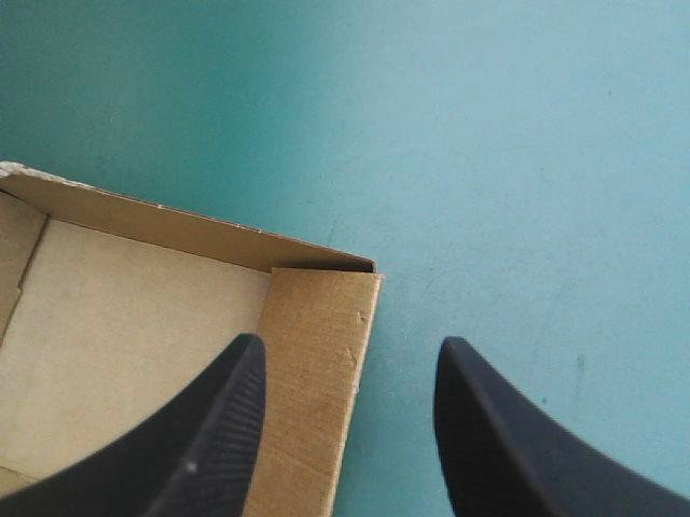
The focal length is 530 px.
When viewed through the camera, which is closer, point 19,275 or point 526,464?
point 526,464

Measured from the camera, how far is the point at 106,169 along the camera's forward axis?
41.1cm

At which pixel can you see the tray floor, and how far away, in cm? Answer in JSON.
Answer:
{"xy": [129, 312], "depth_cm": 38.2}

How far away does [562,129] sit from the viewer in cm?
41.6

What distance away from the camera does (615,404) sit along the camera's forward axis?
365 mm

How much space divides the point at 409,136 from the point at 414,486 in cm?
25.1

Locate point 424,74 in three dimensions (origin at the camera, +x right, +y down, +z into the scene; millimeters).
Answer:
(64, -127, 428)

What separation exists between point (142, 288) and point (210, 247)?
7.2cm

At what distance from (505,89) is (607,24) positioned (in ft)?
0.345

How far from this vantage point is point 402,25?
43.9 centimetres

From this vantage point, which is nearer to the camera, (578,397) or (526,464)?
(526,464)

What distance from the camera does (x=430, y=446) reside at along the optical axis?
0.361 metres

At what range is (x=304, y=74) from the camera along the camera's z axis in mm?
429

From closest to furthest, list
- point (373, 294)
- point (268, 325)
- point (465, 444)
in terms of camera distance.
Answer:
point (465, 444), point (373, 294), point (268, 325)

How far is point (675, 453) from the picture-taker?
1.169 ft

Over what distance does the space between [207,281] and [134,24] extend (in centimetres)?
22.7

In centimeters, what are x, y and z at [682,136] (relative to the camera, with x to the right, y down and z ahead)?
(26.0, -7.5, 41.3)

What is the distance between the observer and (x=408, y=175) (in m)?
0.408
